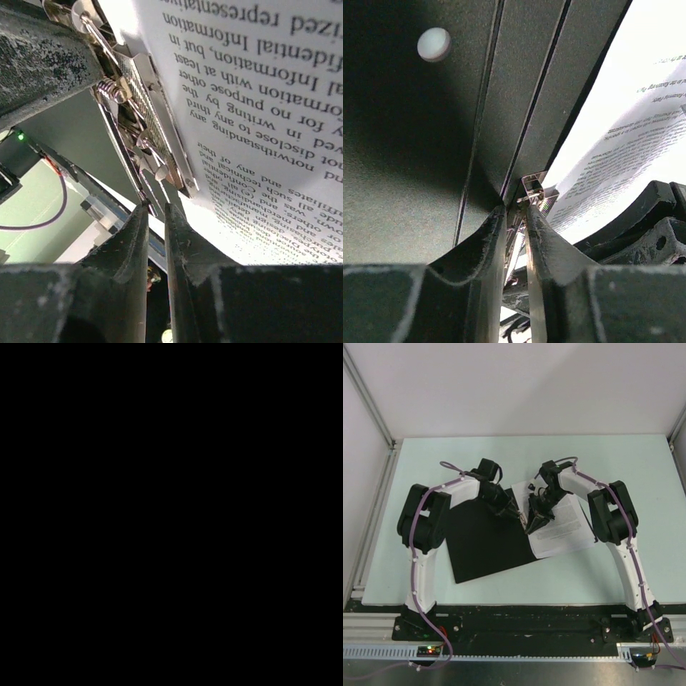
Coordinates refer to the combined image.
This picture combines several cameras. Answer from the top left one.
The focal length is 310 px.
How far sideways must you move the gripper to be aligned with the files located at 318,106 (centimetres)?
2.6 to the right

